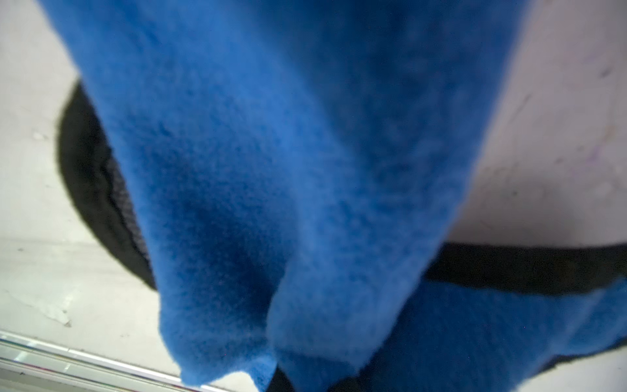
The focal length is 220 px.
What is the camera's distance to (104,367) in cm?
13.8

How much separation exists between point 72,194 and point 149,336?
0.089 metres

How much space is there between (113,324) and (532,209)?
179 millimetres

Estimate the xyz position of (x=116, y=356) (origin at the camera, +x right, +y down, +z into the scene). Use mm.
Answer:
(-114, 88, 128)

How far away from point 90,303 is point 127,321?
1.8cm

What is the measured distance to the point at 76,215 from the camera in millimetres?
73

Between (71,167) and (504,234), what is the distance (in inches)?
5.03

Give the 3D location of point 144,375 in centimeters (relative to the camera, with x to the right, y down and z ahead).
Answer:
(-10.8, 10.9, 14.2)

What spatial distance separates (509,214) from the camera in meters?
0.066

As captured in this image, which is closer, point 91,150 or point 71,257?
point 91,150

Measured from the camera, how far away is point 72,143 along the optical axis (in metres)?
0.058

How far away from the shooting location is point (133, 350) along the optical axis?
0.123m

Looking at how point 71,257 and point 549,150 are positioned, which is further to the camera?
point 71,257

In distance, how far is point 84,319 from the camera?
107mm

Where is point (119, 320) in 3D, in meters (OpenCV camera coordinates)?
(-0.093, 0.057, 0.107)

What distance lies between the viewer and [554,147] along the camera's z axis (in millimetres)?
55

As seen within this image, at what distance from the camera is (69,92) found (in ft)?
0.183

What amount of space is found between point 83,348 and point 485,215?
20.4 centimetres

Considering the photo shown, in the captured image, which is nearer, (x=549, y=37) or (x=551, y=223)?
(x=549, y=37)

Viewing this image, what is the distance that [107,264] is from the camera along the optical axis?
0.276 feet
